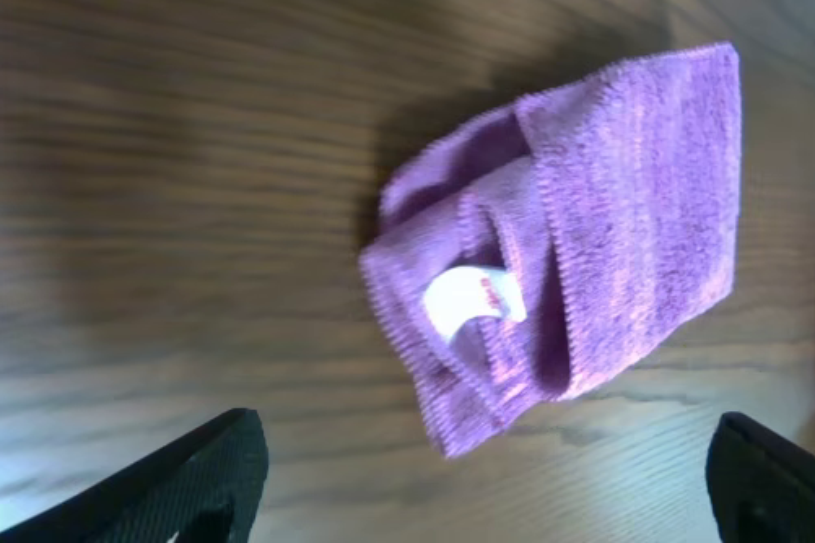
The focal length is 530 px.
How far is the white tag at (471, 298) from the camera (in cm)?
16.7
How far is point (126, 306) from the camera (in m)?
0.140
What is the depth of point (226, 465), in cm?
8.3
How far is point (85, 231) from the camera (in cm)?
13.3
